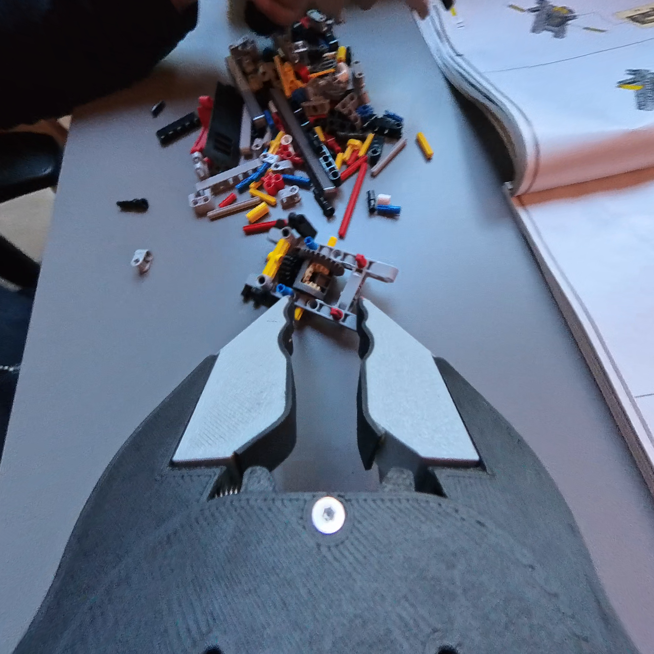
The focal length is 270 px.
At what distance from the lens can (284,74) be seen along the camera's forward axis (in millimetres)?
229

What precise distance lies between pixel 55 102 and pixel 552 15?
44.7 cm

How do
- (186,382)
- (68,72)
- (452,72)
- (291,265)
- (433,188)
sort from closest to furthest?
(186,382) < (291,265) < (433,188) < (452,72) < (68,72)

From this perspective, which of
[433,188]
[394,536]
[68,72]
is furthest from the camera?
[68,72]

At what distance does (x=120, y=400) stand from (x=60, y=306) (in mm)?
90

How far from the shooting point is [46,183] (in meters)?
0.28

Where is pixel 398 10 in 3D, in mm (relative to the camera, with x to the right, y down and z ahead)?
(67, -299, 259)

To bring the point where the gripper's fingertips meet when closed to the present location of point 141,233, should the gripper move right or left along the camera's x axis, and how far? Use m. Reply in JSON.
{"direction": "left", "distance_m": 0.140}

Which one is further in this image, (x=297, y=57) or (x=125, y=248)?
(x=297, y=57)

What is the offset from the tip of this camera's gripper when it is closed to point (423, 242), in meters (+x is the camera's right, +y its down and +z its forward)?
(0.063, -0.041, 0.024)

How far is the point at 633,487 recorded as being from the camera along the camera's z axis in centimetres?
12.3

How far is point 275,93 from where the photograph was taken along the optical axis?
220 millimetres

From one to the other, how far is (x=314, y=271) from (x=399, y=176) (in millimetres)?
104

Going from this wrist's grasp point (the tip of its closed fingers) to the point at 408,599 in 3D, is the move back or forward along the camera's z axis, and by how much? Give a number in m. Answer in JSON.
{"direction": "back", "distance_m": 0.112}

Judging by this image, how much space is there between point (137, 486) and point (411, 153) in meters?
0.24

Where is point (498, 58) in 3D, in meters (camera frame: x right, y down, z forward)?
(0.132, -0.207, 0.211)

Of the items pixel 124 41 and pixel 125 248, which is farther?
pixel 124 41

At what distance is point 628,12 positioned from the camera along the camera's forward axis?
0.706 feet

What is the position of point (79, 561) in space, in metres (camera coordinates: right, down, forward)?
(-0.042, 0.040, 0.047)

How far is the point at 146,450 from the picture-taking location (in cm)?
6.4

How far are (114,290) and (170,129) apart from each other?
14.8 centimetres

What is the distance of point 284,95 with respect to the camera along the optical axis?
0.22m

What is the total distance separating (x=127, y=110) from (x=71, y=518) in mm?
330

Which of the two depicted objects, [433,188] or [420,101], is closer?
[433,188]

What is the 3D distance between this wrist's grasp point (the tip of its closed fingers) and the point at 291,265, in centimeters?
2.9

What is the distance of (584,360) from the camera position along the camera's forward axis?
0.469 feet

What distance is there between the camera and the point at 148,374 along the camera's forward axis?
169mm
